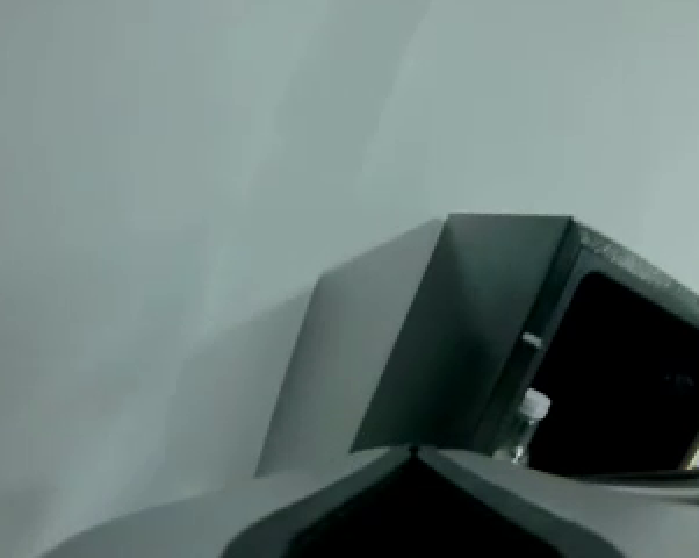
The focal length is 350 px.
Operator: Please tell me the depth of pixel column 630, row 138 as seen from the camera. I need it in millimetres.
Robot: 567mm
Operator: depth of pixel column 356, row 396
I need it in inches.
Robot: 26.4in
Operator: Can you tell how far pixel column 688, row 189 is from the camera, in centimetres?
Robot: 58.3cm
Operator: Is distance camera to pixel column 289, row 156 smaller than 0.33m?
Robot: no
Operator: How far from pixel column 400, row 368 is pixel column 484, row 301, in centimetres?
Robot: 24.5cm
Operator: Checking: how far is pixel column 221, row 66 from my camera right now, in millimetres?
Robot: 426mm
